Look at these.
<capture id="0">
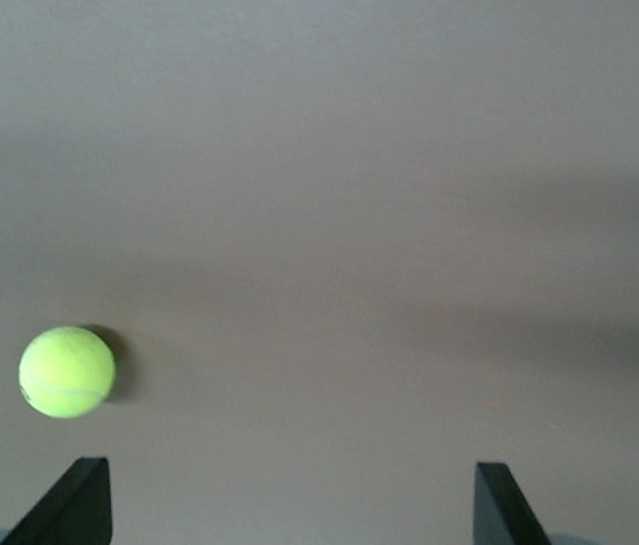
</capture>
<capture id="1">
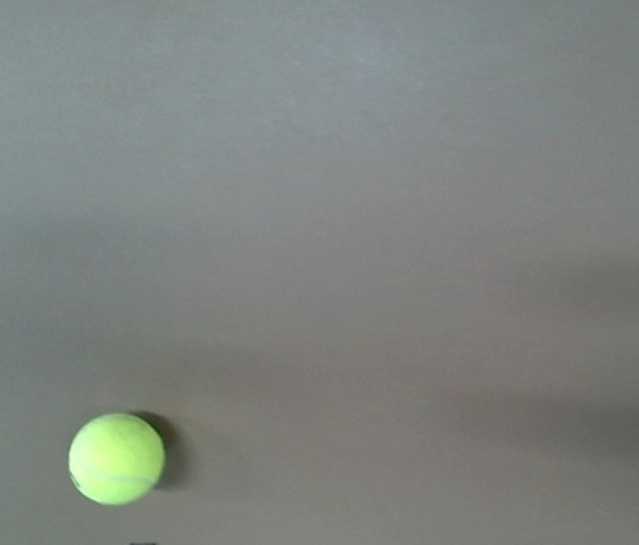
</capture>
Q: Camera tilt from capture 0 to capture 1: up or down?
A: Up
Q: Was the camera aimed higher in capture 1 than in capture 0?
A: Yes
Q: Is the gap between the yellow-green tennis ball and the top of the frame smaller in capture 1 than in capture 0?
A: No
